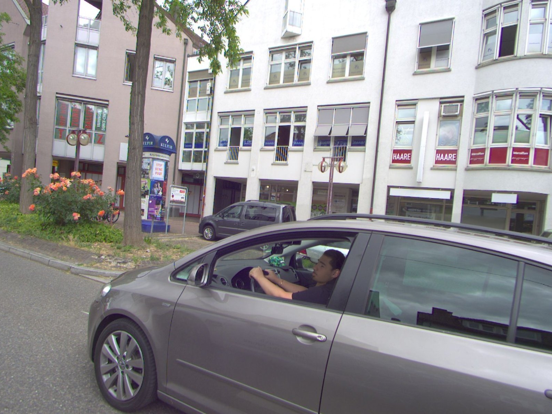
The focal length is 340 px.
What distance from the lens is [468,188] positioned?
14.8 m

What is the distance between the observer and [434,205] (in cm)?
2059

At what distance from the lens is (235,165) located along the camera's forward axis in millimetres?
20411

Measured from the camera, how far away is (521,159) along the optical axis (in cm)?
1392

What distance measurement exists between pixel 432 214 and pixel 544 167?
5.14 m

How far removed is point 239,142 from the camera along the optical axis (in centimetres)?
2382

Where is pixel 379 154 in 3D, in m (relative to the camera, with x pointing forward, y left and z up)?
(16.62, -4.93, 2.42)

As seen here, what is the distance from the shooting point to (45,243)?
7.62m

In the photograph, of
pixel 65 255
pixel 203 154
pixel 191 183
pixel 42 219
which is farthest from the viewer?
pixel 191 183

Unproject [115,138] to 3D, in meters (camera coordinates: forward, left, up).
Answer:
(22.92, 11.03, 4.55)

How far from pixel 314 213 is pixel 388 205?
429cm

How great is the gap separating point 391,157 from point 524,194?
5.48 m

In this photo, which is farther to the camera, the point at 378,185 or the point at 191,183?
the point at 191,183

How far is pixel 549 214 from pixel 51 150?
27.1 m

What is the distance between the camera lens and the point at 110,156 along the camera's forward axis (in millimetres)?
22856

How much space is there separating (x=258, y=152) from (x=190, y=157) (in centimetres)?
710

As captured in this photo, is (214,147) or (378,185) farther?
(214,147)

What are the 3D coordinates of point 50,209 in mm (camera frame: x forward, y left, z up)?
(8723, 5983, -69)

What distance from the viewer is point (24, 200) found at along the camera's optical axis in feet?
36.3

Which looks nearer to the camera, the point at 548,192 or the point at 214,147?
the point at 548,192

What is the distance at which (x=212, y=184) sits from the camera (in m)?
21.1

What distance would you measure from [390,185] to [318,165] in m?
3.74

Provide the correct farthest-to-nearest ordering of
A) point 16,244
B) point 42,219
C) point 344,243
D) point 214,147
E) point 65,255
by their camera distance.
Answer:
point 214,147, point 42,219, point 16,244, point 65,255, point 344,243
